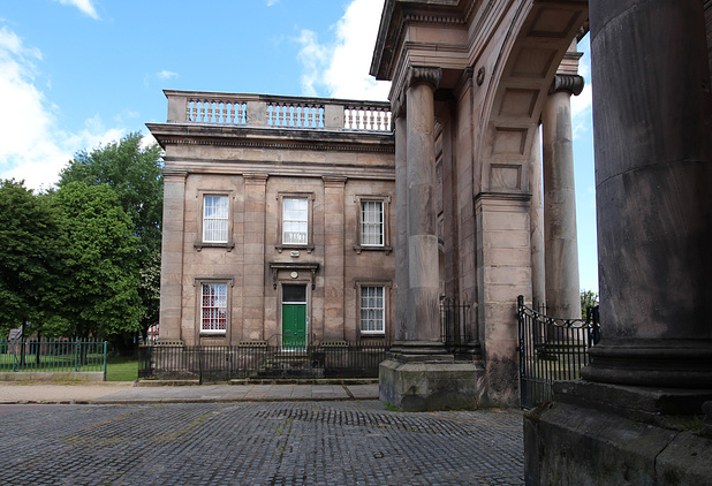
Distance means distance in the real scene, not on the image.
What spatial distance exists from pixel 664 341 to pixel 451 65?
10368 millimetres

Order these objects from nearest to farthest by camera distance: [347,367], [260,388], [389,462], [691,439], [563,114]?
1. [691,439]
2. [389,462]
3. [563,114]
4. [260,388]
5. [347,367]

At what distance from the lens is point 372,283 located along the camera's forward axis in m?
23.0

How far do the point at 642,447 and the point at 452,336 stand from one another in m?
9.70

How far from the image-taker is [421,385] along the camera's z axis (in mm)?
10709

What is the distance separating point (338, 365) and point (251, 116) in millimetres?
11004

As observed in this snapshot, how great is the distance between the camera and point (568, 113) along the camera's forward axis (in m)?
13.8

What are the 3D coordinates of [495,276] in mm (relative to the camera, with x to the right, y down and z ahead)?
(2901, 704, 11122)

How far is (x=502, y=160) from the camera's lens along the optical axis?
1168cm

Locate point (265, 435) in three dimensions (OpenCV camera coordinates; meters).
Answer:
(-1.42, 3.02, 8.37)

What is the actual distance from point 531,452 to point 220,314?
19343 mm

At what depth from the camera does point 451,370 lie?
10.8m

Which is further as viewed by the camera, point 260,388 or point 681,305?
point 260,388

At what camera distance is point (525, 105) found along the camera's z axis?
11343mm

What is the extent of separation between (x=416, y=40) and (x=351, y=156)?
1120 cm

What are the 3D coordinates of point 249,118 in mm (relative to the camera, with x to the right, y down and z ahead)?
(-4545, -5330, 22757)

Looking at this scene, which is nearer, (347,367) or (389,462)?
(389,462)

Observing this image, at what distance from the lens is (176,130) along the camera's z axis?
72.0ft

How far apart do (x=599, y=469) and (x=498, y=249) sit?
8.24 m

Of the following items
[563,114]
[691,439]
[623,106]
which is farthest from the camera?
[563,114]

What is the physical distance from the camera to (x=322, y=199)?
76.4 feet

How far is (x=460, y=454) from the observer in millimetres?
6927

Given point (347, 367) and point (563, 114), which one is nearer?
point (563, 114)
